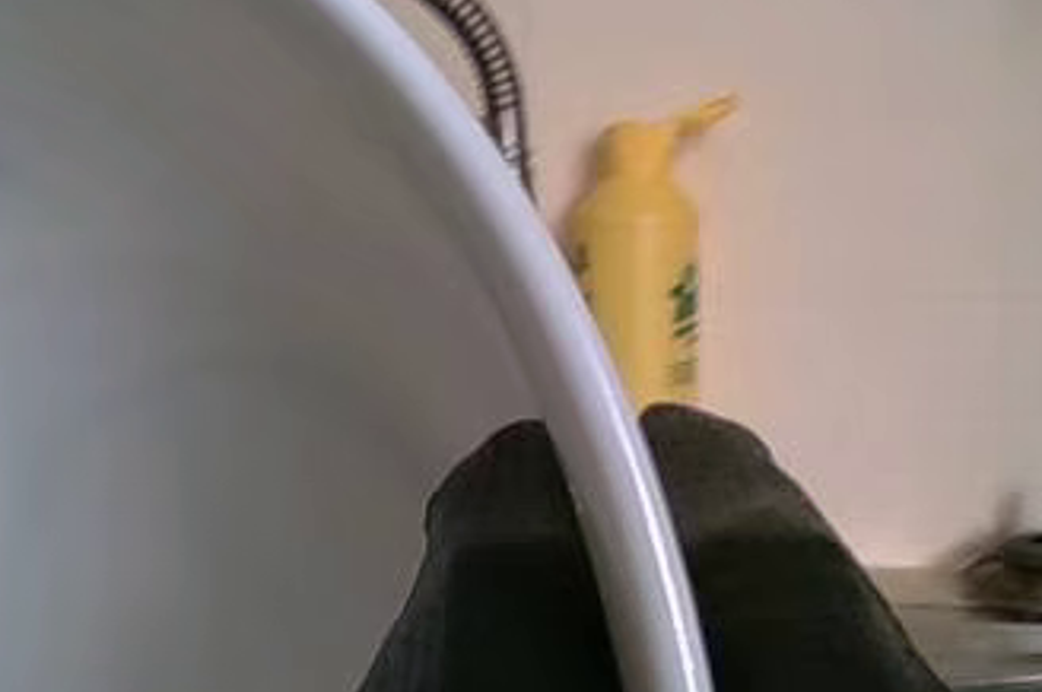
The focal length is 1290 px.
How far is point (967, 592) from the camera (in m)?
0.503
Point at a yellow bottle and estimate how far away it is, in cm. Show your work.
Position in the image: (633, 239)
Endpoints: (569, 236), (698, 253)
Size in pixels = sqrt((698 - 569)^2 + (253 - 236)^2) = 130 px
Physical size ≈ 5.1 cm
Depth = focal length * physical size / size in pixels = 1290 * 5.1 / 130 = 50.6 cm
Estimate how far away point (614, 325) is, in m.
0.493
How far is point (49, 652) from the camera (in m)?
0.135
